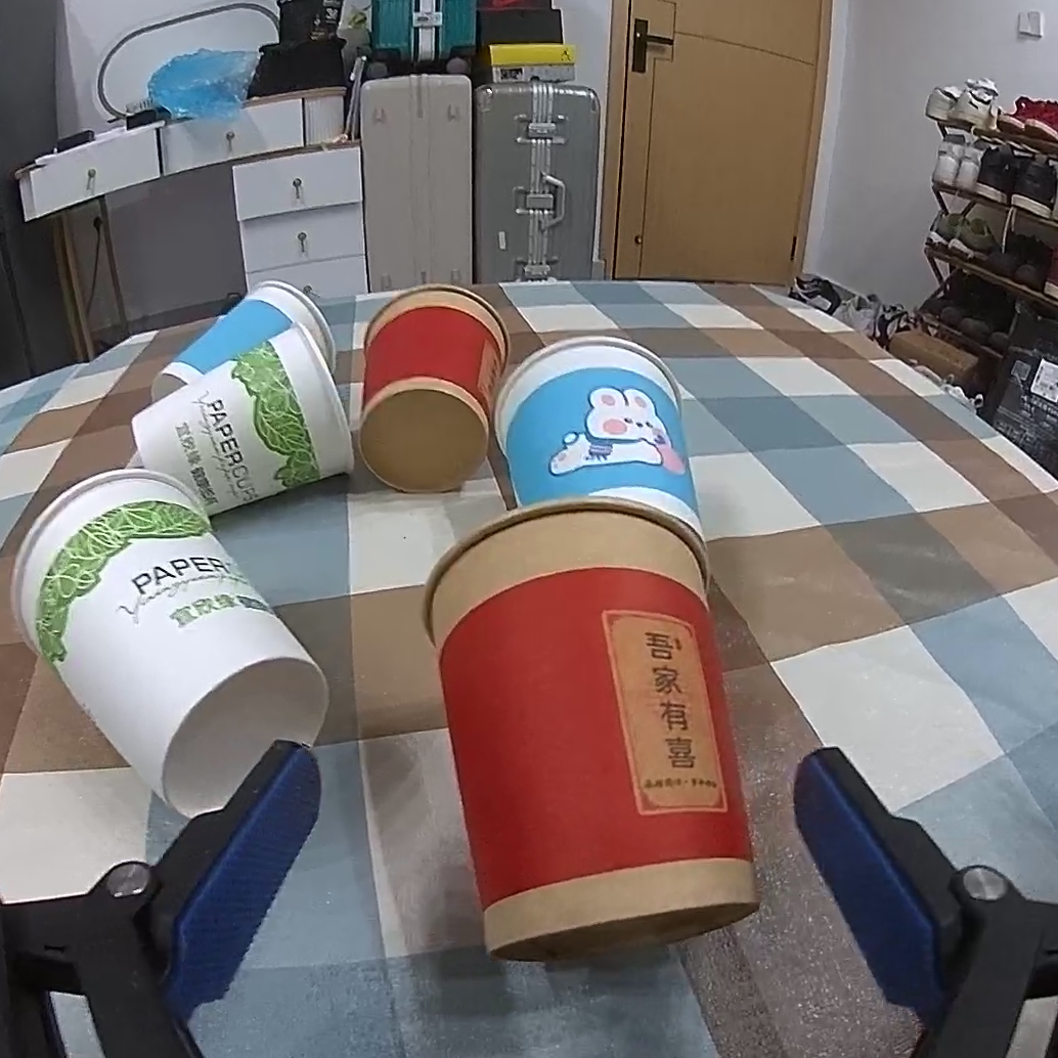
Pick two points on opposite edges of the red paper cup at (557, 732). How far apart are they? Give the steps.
Physical size ≈ 6.3 cm
Opposite edges: (453, 751), (724, 702)
Size in pixels = sqrt((724 - 453)^2 + (751 - 702)^2) = 275 px
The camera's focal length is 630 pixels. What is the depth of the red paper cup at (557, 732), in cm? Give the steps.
Depth = focal length * physical size / size in pixels = 630 * 6.3 / 275 = 14.4 cm
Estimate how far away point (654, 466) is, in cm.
21.5
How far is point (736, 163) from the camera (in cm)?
233.9
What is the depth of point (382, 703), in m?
0.215
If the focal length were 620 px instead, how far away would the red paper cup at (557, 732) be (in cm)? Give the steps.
Depth = focal length * physical size / size in pixels = 620 * 6.3 / 275 = 14.2 cm
